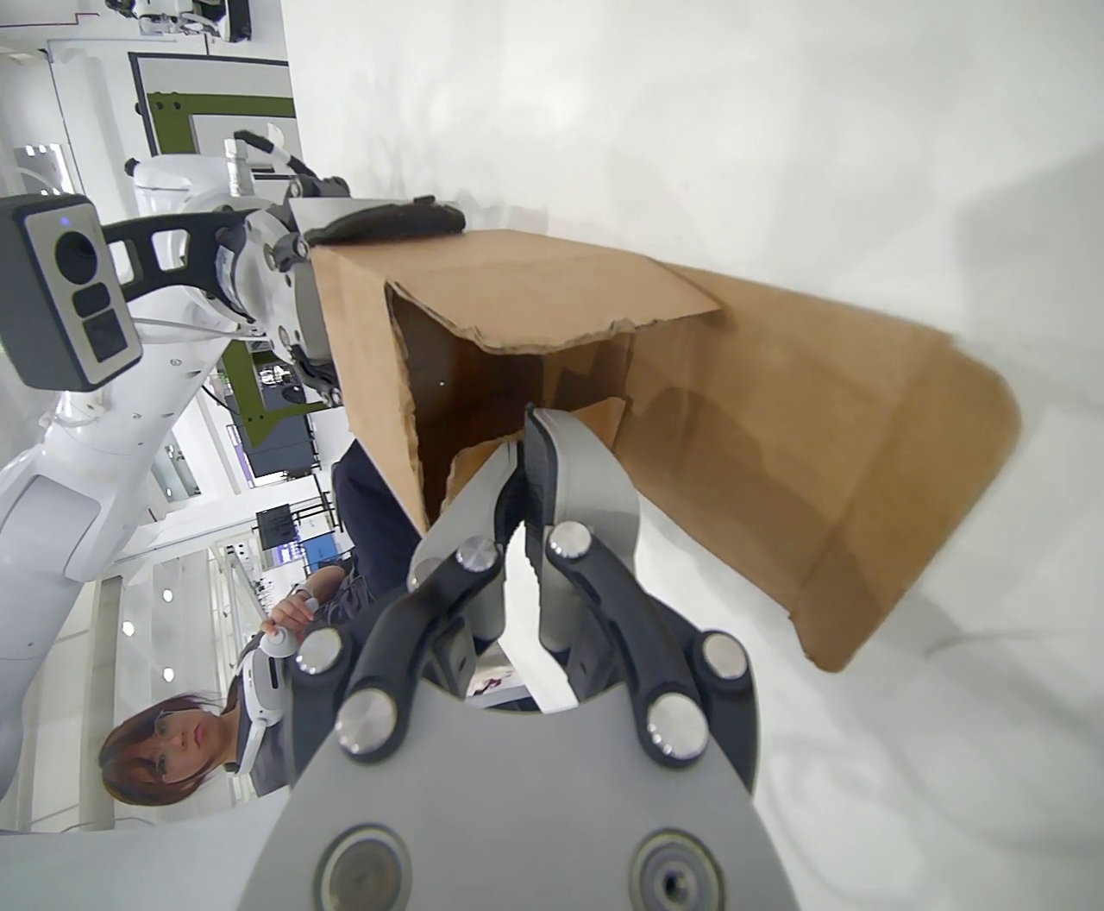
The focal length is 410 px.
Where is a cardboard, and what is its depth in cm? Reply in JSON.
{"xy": [822, 444], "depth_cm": 9.7}
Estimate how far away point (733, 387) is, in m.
0.11
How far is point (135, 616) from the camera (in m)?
4.21
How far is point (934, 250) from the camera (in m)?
0.07
